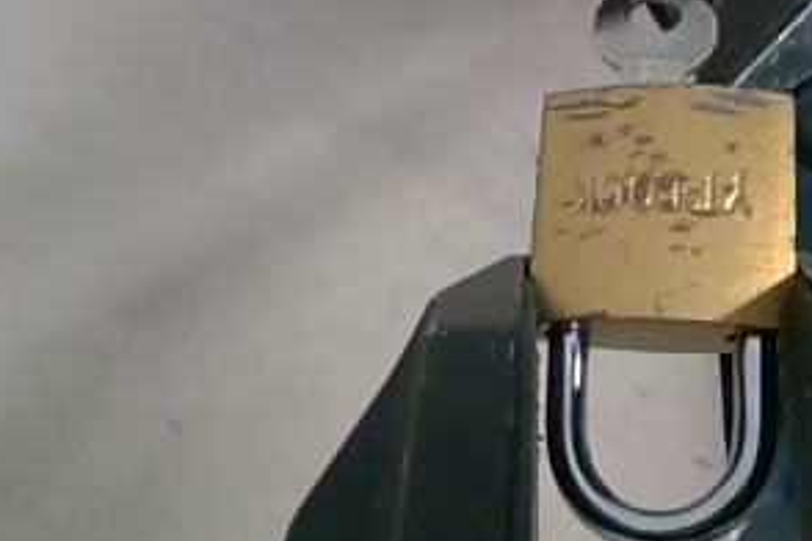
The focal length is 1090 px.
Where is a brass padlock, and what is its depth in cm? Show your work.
Pixel: (664, 200)
Opposite edges: (531, 260), (787, 279)
Apparent size = sqrt((787 - 531)^2 + (279 - 260)^2) = 257 px
Real size ≈ 2.2 cm
Depth = focal length * real size / apparent size = 1090 * 2.2 / 257 = 9.3 cm
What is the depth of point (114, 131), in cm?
18.8
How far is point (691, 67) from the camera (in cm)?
10.8
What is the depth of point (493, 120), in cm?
26.1
